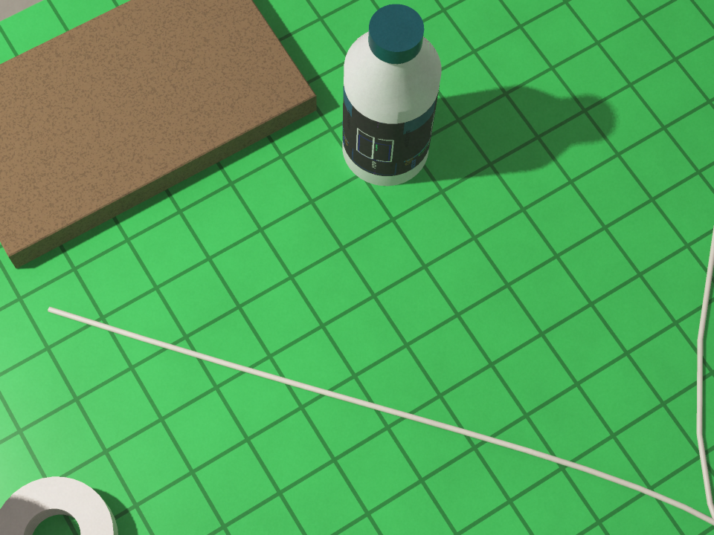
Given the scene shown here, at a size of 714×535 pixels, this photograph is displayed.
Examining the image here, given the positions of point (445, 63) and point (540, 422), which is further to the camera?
point (445, 63)

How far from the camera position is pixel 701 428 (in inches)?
30.11

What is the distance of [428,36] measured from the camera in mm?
861

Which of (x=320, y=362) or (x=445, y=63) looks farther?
(x=445, y=63)

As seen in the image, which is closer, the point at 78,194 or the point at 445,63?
the point at 78,194

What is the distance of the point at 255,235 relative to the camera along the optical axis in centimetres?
80.6

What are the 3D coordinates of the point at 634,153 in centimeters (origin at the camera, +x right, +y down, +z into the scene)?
(18.0, -7.4, 83.2)

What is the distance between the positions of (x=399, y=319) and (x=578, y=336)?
11.0cm

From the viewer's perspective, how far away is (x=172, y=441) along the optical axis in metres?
0.759

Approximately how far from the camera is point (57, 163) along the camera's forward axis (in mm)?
798

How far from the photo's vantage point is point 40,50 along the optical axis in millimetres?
826

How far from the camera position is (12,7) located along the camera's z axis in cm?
192.5

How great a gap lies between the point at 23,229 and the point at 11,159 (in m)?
0.049

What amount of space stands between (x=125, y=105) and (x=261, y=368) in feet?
0.624

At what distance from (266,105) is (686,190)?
274mm

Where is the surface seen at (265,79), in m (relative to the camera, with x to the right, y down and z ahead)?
(-0.059, -0.121, 0.822)

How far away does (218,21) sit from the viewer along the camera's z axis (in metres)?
0.836
